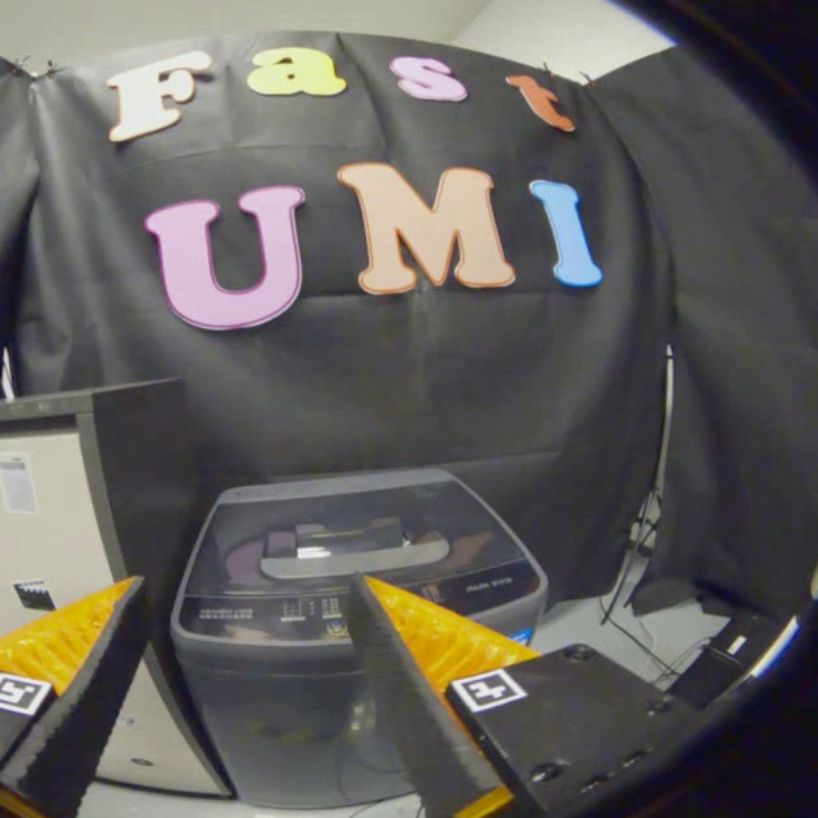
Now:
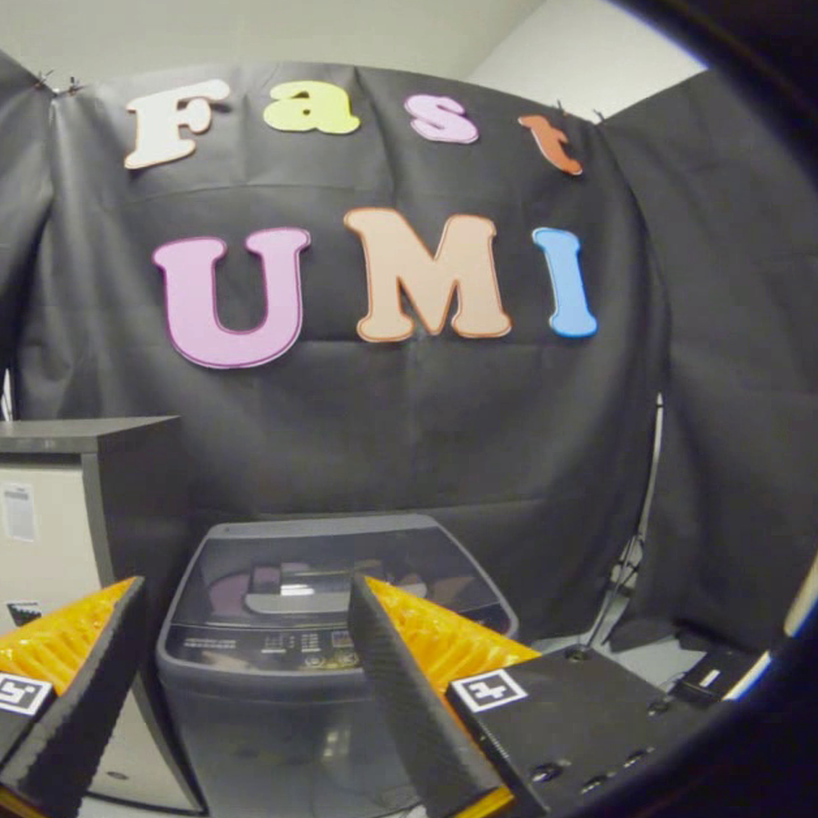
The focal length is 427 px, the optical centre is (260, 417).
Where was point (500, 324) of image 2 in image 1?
[504, 274]
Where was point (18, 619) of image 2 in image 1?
[26, 599]
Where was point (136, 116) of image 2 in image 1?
[117, 91]
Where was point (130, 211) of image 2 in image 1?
[119, 181]
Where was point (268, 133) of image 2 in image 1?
[254, 98]
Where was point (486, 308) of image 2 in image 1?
[488, 257]
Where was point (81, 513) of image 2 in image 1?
[81, 479]
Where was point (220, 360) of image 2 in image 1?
[221, 321]
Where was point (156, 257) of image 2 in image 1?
[149, 223]
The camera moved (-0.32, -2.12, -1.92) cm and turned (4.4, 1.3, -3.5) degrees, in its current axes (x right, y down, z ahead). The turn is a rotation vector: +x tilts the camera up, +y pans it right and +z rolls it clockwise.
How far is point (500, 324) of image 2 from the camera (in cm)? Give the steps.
Match in image 1: (504, 274)
Lens distortion: too large to triangulate
Depth by eye ≈ 74.4 cm
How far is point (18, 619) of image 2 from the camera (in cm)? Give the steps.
Match in image 1: (26, 599)
Lens distortion: too large to triangulate
Depth by eye ≈ 32.7 cm
